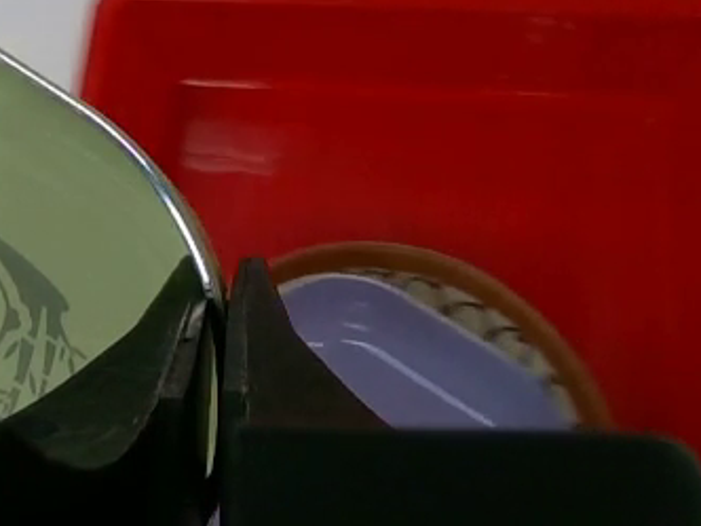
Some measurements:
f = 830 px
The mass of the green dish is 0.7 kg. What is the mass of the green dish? The green dish has a mass of 0.7 kg.
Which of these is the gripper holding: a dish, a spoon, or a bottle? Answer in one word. Dish
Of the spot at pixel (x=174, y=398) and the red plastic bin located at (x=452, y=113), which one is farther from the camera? the red plastic bin located at (x=452, y=113)
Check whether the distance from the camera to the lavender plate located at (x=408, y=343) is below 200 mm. no
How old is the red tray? Can't tell from a photo.
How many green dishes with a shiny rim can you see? There is one green dish with a shiny rim.
